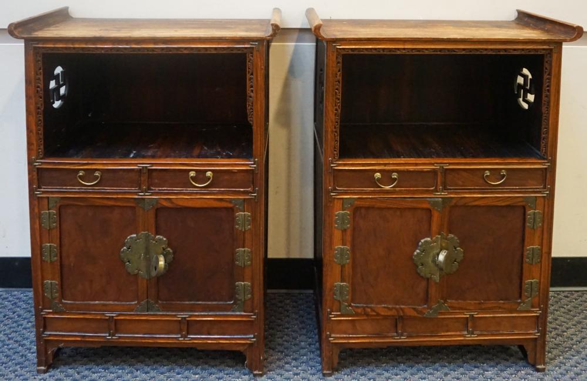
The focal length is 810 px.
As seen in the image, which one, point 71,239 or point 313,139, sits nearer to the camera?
point 71,239

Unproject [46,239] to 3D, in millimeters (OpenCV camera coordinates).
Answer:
(-712, 141, 2344)

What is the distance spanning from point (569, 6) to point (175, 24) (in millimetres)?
1304

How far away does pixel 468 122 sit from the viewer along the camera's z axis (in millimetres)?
2760

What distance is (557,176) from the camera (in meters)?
2.90

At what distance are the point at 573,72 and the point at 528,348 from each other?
0.98m

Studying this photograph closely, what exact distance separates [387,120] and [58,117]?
1.07 meters

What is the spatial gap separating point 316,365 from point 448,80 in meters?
1.04

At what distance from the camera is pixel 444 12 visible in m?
2.70

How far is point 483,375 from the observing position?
245cm

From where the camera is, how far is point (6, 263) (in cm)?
297

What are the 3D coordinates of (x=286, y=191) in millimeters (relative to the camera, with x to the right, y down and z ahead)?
(-26, 3, 2920)

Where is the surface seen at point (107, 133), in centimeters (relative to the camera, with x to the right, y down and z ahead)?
(-60, -18, 260)

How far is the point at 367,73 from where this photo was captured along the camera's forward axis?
2725mm

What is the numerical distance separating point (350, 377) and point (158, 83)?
1152mm

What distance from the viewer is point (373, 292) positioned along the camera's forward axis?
2406 mm

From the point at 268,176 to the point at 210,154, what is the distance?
529 mm

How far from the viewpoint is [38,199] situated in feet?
7.57

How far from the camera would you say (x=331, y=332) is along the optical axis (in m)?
2.43

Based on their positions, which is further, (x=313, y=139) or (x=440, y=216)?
(x=313, y=139)
